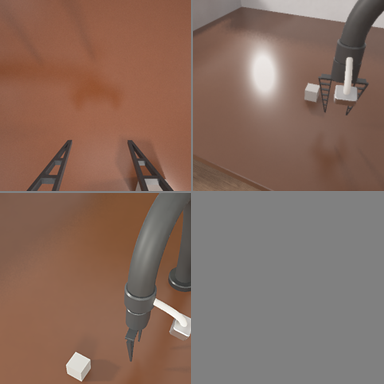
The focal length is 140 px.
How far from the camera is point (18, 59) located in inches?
6.81

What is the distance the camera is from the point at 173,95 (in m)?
0.18

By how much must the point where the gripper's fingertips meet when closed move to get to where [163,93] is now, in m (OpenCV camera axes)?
(0.083, -0.051, 0.034)

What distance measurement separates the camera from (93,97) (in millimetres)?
186

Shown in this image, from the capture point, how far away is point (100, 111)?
0.627 feet

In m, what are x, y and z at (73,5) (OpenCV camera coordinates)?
(-0.023, -0.098, 0.157)

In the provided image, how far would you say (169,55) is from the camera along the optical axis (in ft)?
0.56

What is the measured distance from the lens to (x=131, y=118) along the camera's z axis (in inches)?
7.63

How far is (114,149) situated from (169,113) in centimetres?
9.0

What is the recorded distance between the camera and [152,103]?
0.616 feet

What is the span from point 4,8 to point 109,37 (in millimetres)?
119

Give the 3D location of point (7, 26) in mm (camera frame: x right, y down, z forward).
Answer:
(-99, -78, 163)

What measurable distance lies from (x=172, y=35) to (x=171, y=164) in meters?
0.18

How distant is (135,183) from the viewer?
8.82 inches

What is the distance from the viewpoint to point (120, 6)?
0.16 m

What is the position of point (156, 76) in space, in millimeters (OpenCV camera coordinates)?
(76, -24, 178)

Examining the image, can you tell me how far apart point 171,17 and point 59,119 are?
182 millimetres

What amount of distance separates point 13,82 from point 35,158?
0.11 m

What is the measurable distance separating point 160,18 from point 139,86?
0.260 ft
